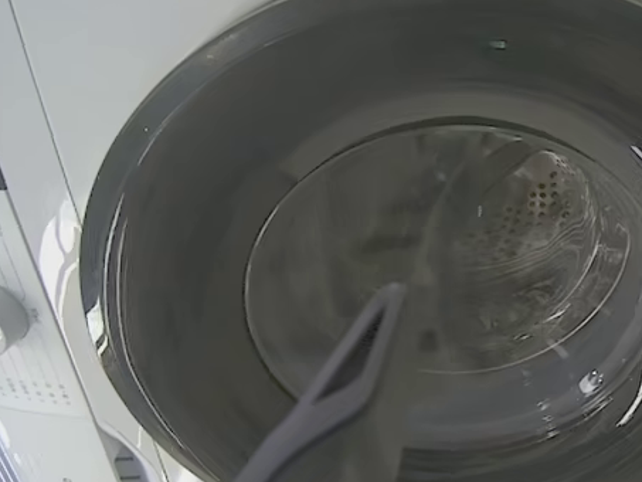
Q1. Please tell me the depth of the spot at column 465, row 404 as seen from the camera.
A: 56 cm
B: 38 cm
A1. A

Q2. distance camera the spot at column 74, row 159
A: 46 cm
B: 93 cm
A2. A

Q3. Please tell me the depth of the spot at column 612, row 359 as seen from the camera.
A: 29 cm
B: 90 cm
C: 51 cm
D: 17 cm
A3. C

